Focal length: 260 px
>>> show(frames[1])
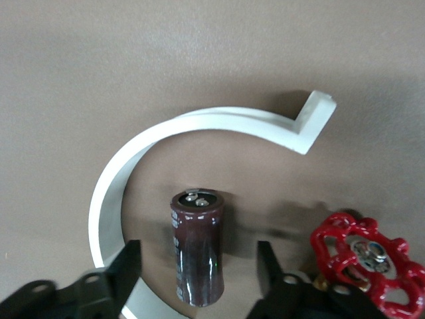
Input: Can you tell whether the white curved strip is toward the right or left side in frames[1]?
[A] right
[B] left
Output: [A]
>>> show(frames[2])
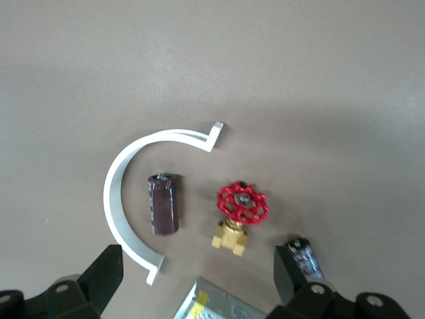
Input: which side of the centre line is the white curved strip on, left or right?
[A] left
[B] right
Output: [A]
